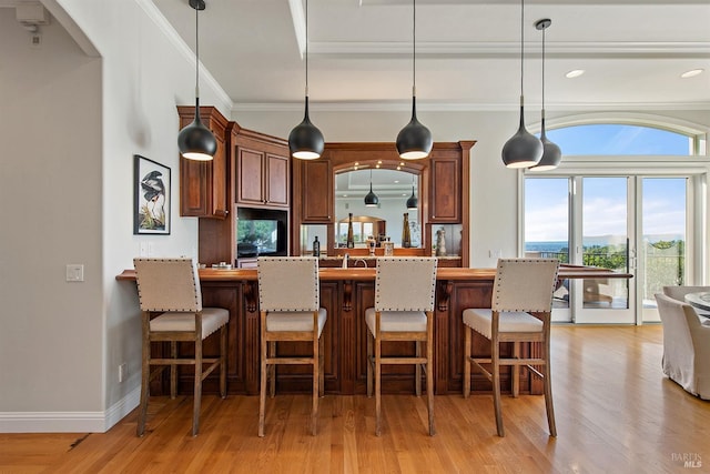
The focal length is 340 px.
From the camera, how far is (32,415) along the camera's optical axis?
7.30 feet

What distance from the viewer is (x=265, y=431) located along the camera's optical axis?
87.5 inches

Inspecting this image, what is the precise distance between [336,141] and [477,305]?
3074mm

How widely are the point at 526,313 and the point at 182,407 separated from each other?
266cm

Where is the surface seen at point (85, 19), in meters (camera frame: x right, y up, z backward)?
(-1.67, 1.35, -2.11)

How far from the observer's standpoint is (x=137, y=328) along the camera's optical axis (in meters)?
2.63

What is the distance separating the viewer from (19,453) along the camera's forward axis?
6.57ft

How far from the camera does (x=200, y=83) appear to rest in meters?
3.87

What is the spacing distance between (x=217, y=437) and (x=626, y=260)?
563 centimetres

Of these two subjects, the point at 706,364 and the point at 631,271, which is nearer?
the point at 706,364

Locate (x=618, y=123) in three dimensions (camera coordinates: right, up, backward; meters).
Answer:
(3.85, 1.65, -4.97)

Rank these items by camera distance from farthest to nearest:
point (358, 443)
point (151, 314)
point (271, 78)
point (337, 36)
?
1. point (271, 78)
2. point (337, 36)
3. point (151, 314)
4. point (358, 443)

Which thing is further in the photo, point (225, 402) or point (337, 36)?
point (337, 36)

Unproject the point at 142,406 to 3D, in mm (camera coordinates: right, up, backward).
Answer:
(-1359, -1086, -2176)

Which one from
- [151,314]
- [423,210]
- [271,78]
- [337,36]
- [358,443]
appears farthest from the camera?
[423,210]

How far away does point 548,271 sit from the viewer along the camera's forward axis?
7.19 feet

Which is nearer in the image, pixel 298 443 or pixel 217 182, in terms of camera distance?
pixel 298 443

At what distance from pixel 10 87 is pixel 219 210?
1738 mm

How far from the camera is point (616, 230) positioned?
493 centimetres

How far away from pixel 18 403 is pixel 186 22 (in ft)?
10.3

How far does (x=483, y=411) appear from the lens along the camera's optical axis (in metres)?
2.49

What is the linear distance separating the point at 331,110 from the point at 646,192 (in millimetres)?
4688

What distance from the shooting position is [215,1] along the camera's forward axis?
2.67 meters
